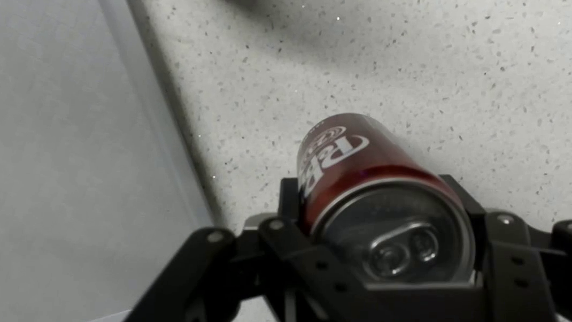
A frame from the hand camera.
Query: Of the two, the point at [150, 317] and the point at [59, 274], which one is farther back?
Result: the point at [59, 274]
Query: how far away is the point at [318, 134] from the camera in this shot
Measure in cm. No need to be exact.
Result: 19 centimetres
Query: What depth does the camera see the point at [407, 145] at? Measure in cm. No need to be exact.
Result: 24 centimetres
